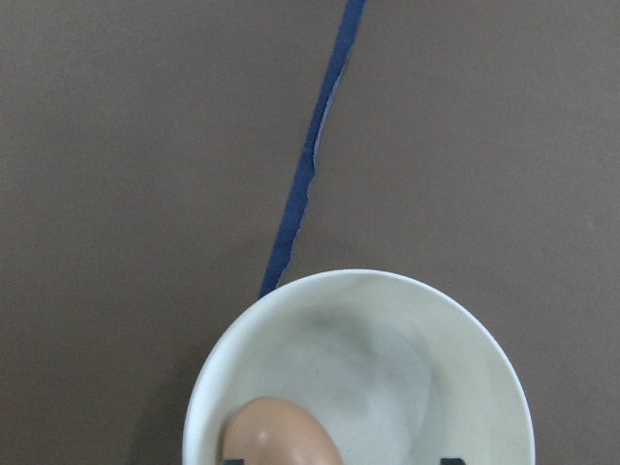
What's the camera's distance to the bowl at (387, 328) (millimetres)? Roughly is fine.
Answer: 204 millimeters
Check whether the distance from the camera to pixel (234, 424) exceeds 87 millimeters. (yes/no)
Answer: yes
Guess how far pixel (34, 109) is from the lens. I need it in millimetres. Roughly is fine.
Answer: 226 millimeters
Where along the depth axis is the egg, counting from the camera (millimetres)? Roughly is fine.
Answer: 168 millimeters
